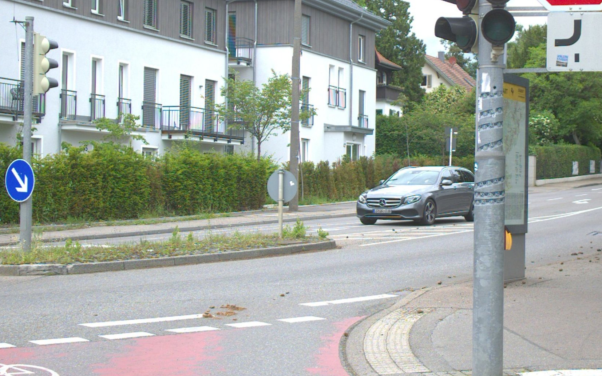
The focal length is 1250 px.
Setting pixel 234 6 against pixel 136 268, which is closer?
pixel 136 268

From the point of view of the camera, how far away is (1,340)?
10782 millimetres

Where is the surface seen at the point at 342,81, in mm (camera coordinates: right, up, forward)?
(2144, 5458, 64216)

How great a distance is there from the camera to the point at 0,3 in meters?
39.0

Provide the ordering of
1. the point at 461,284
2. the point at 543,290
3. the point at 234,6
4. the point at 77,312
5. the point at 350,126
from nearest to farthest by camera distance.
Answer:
the point at 77,312 → the point at 543,290 → the point at 461,284 → the point at 234,6 → the point at 350,126

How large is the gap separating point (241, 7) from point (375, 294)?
152 feet

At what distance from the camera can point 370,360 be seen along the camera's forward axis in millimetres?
10234

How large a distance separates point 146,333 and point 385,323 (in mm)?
2507

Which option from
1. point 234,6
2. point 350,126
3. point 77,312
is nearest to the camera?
point 77,312

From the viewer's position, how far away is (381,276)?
1736cm

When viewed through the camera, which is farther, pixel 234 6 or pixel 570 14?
pixel 234 6

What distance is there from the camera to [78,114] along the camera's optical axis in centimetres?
4337

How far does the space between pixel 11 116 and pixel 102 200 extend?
258 inches

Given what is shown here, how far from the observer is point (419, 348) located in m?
10.8

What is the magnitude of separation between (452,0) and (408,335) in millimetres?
3730

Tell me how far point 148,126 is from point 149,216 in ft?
19.2

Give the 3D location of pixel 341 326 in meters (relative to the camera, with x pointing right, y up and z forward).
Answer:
(0.40, -1.36, 12.32)

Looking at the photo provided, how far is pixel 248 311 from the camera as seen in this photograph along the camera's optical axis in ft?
42.8

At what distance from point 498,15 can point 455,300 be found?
5.63 metres

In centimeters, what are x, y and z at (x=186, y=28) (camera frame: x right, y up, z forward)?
(-457, 636, 4998)

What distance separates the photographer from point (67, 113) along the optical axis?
4244 cm

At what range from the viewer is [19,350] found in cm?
1040

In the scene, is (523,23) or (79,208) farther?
(79,208)
